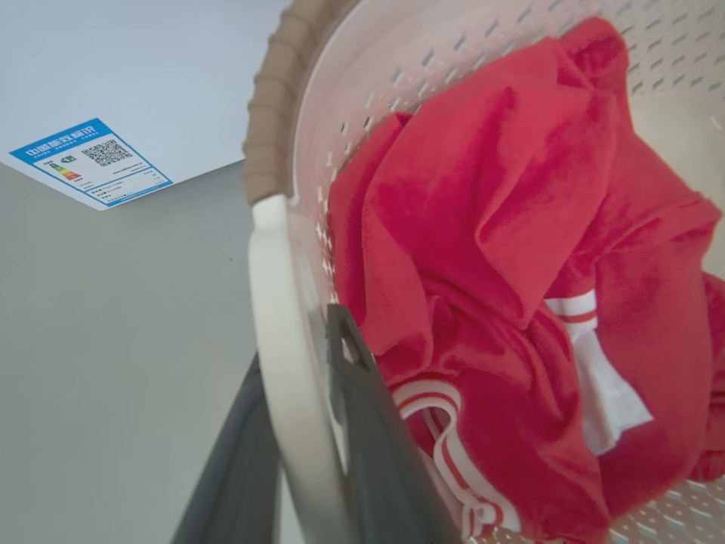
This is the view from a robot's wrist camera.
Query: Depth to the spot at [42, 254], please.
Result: Maybe 301 mm.
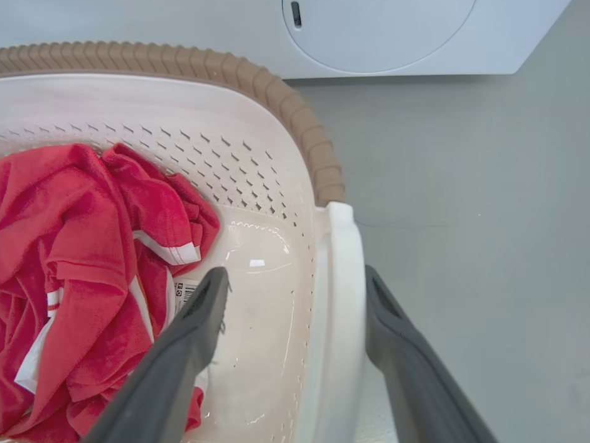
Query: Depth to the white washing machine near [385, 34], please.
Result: Maybe 212 mm.
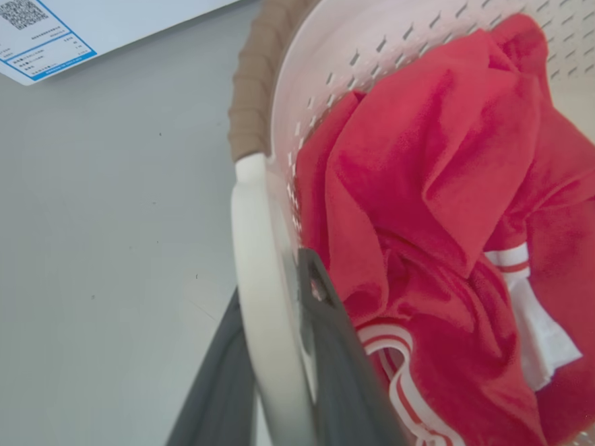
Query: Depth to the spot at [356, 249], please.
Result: Maybe 142 mm.
